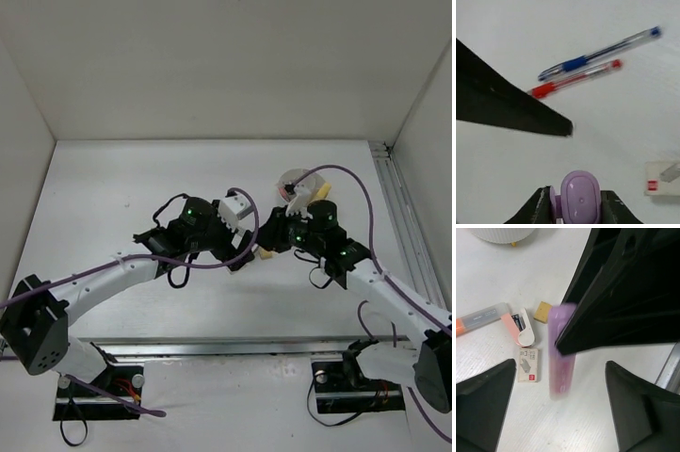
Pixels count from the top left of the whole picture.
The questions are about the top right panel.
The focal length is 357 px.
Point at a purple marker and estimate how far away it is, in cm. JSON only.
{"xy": [580, 204], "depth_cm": 12.5}
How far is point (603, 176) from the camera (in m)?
0.347
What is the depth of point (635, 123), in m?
0.340
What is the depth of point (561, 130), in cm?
18.6
